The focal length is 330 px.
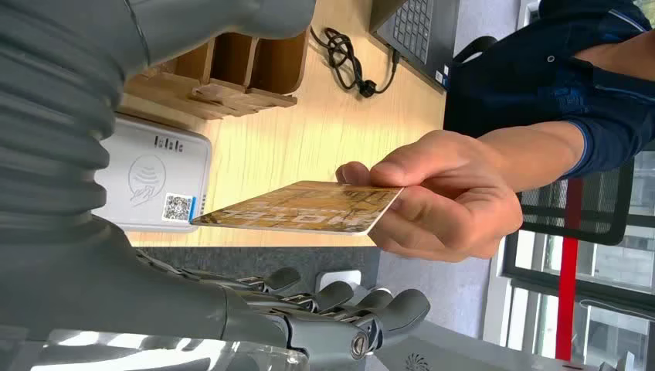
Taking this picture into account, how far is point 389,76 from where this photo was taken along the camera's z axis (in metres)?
0.52

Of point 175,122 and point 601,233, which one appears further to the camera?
point 601,233

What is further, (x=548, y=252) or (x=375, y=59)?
(x=548, y=252)

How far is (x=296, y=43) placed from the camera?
0.22 metres

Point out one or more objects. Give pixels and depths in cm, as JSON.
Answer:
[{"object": "table", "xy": [309, 131], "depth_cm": 40.8}]

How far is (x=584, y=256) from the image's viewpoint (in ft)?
9.62

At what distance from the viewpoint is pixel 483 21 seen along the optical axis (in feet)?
8.32

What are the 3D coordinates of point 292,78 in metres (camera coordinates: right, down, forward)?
(-0.023, -0.074, 0.221)

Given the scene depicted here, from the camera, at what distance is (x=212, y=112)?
27.7 cm

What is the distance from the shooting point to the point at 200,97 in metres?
0.23

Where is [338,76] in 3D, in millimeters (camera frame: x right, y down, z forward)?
(16, -148, 435)

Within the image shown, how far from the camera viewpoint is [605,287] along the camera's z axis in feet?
8.62

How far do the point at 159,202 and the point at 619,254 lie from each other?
3684 mm

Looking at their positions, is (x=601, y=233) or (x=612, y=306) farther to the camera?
(x=612, y=306)

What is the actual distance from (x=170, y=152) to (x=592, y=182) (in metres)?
1.11

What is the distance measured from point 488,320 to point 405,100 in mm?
3164

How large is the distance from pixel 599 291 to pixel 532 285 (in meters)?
0.52

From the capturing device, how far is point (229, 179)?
1.106ft
